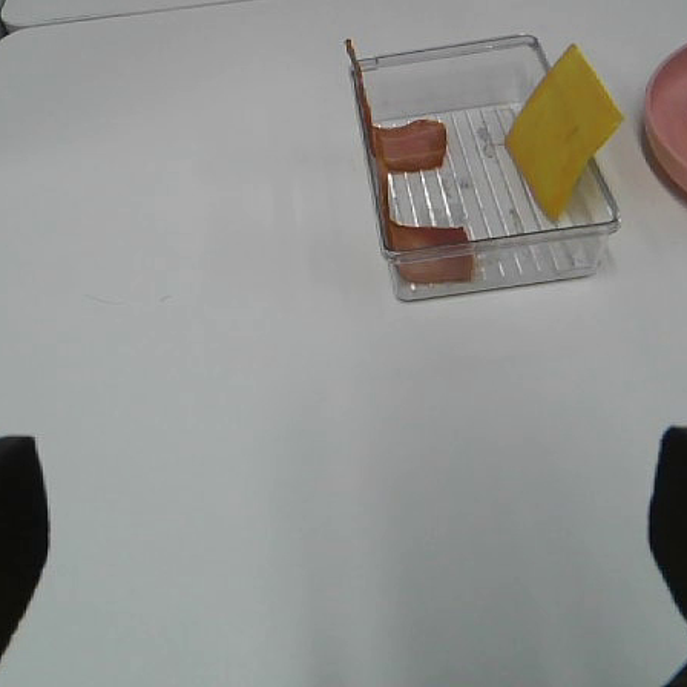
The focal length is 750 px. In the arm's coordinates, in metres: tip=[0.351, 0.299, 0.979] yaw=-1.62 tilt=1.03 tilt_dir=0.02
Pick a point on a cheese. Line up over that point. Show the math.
Cheese: at (571, 115)
Going straight down, the gripper lands: below the picture
Error right in the picture ≈ 0.121 m
Error up in the picture ≈ 0.320 m
Picture right, in the arm's axes = (cos(yaw), sin(yaw)) = (cos(-1.62), sin(-1.62)) = (-0.049, -0.999)
Picture up, in the arm's axes = (-sin(yaw), cos(yaw)) = (0.999, -0.049)
Move = error right · picture right + error up · picture up = 0.121 · (-0.049, -0.999) + 0.320 · (0.999, -0.049) = (0.314, -0.137) m
Target = tip + move = (0.351, 0.299) + (0.314, -0.137) = (0.665, 0.162) m
Distance to move = √(0.314² + (-0.137)²) = 0.343 m
Lined up already (within 0.02 m)? 0.343 ≥ 0.02, so no
